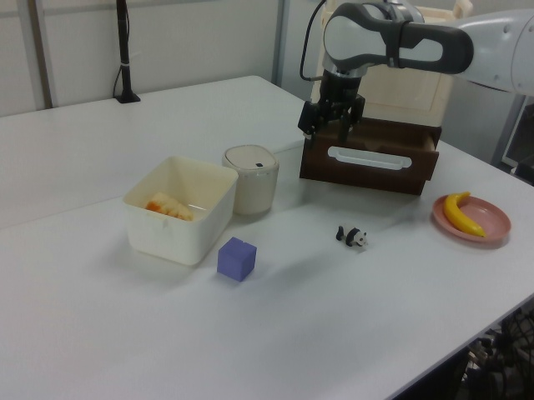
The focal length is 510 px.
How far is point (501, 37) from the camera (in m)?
0.647
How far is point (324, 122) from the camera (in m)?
1.008
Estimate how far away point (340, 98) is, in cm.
97.3
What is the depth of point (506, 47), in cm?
64.4
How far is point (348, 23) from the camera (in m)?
0.772
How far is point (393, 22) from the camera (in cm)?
73.0
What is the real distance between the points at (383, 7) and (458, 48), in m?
0.186
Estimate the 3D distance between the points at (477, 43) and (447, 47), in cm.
3.7
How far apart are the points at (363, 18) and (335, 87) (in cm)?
21.0
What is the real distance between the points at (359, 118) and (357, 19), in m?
0.323
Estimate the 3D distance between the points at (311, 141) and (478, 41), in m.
0.425
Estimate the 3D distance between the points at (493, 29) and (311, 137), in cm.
43.7
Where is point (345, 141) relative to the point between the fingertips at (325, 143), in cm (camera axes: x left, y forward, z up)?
-4.3, 1.3, 0.7
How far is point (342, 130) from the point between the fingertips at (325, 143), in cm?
4.8
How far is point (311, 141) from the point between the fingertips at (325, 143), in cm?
5.4
